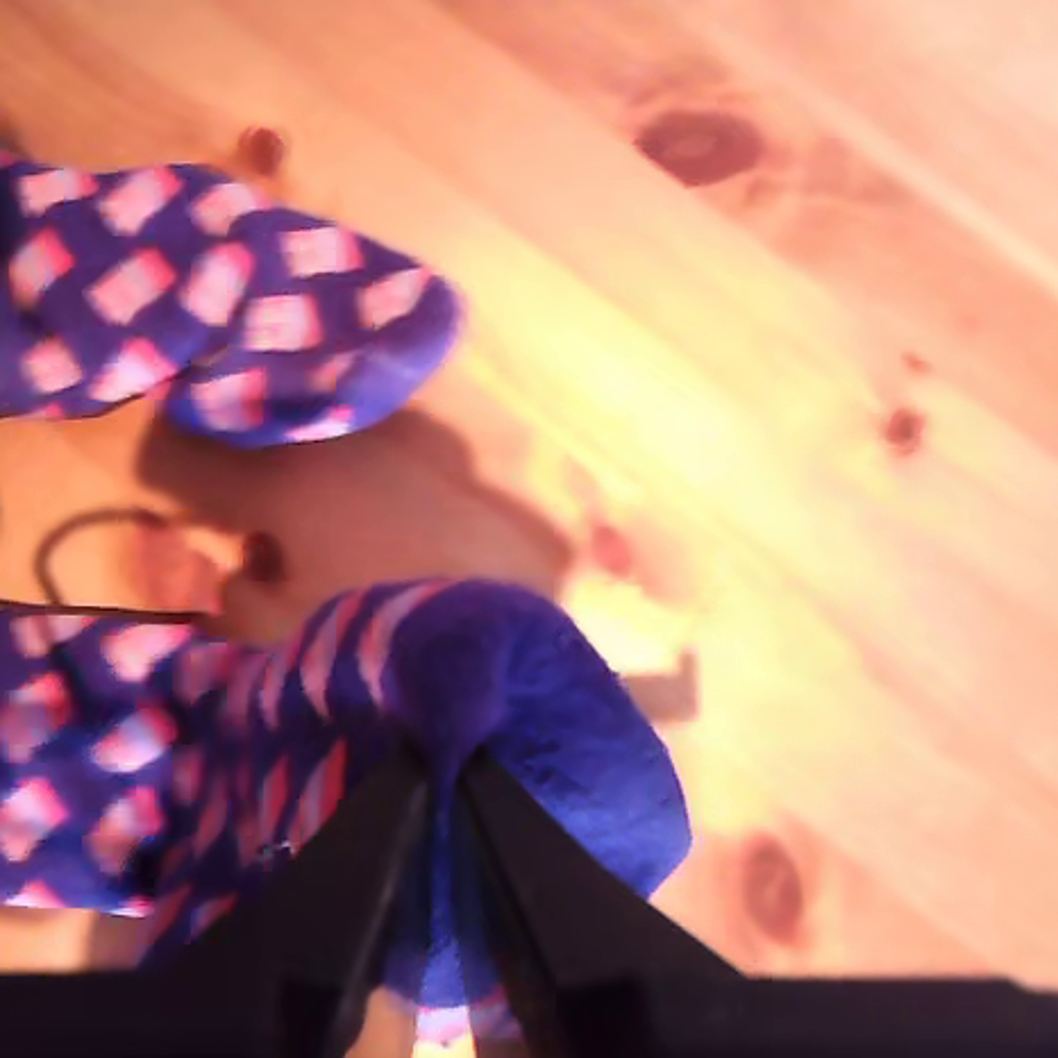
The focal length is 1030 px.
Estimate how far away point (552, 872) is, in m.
0.093
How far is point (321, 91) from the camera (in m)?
0.334
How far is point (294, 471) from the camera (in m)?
0.317
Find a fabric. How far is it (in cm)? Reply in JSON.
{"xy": [32, 289], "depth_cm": 29.0}
